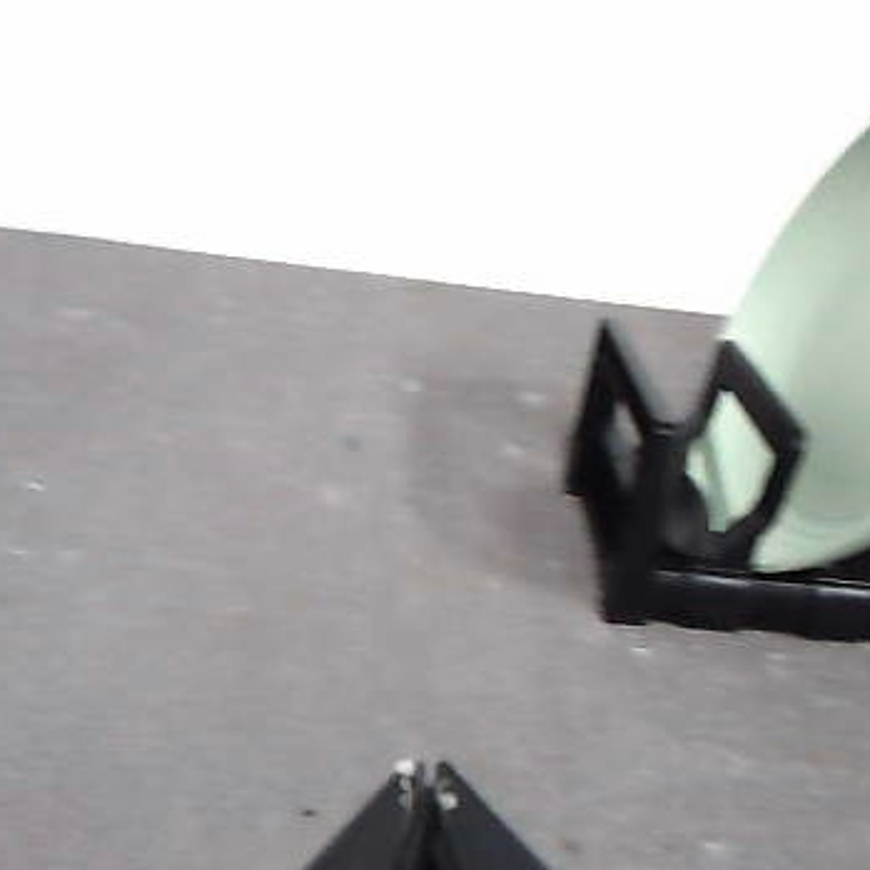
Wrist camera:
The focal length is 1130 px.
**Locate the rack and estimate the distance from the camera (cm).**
(858, 584), 42.6 cm

